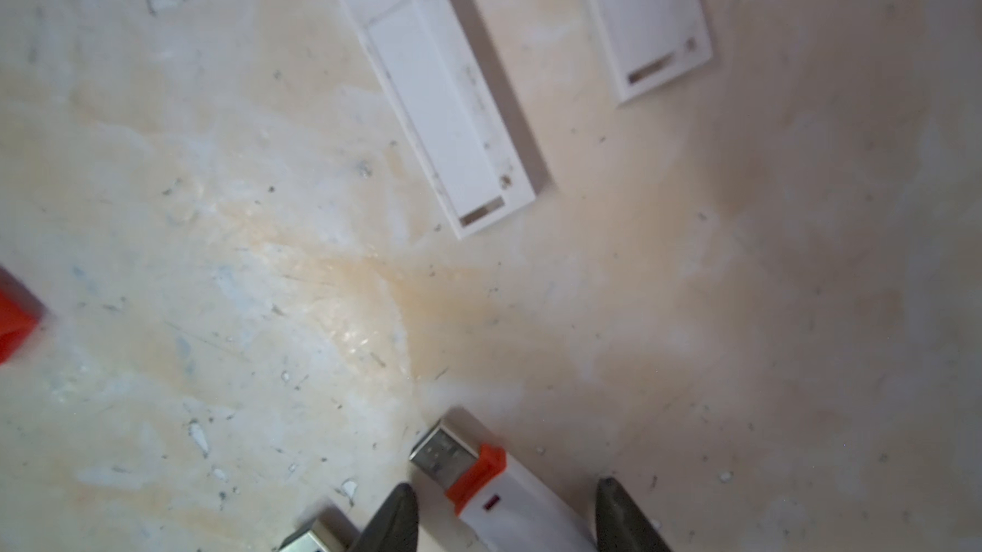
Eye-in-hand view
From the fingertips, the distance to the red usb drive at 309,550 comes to 5 cm.
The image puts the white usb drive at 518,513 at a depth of 9 cm.
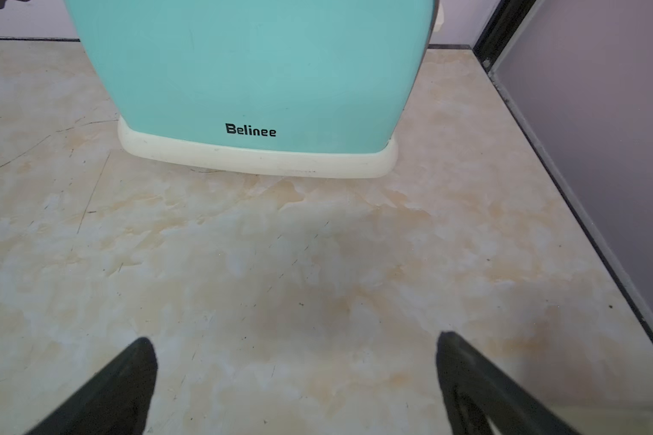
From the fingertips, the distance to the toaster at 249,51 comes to 17 cm.
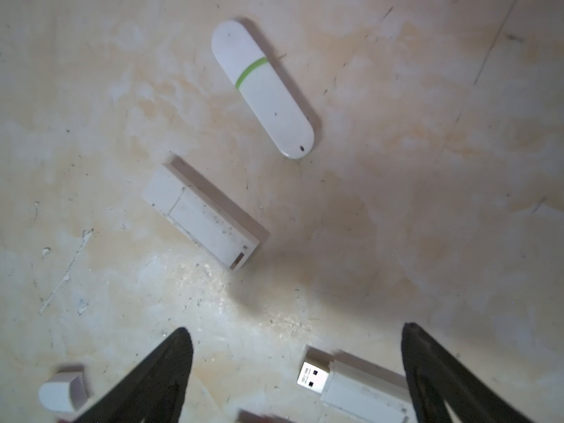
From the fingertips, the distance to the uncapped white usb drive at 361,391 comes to 5 cm.
